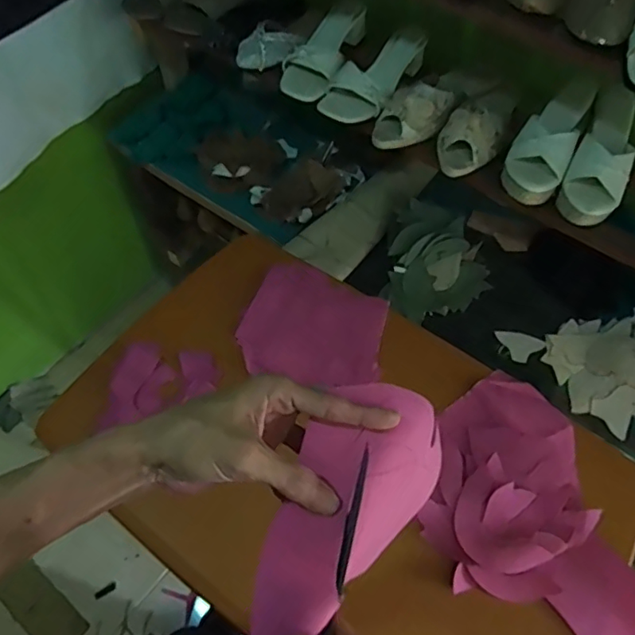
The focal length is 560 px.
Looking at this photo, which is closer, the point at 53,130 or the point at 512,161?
the point at 512,161

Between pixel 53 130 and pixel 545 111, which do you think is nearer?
pixel 545 111

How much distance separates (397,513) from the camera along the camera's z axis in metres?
0.427

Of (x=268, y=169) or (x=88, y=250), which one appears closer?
(x=268, y=169)

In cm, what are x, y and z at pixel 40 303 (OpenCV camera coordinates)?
(-72.2, -3.6, 145.8)

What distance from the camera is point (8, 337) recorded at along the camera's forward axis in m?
1.460

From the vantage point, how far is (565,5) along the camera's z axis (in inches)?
25.42

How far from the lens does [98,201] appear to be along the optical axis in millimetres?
1352

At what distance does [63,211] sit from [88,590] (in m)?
0.897

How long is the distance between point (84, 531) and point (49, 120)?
0.961m

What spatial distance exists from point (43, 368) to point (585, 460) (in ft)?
4.661

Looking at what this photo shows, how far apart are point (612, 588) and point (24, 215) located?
1263 mm

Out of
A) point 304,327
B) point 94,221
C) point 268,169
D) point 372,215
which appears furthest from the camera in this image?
point 94,221

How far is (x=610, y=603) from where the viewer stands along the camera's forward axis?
66.9 centimetres

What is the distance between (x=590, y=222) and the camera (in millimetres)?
769

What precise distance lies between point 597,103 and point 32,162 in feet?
3.494

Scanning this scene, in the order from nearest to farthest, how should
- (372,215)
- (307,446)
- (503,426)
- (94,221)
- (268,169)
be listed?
1. (307,446)
2. (503,426)
3. (372,215)
4. (268,169)
5. (94,221)

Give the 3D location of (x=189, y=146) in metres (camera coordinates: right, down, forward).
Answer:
(-0.274, -0.367, 1.203)

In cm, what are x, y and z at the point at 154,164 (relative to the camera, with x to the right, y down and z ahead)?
(-33.9, -31.9, 116.7)

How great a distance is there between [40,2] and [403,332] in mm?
862

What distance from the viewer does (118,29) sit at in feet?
3.786

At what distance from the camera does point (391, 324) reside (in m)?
0.934

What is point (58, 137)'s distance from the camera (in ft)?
3.936
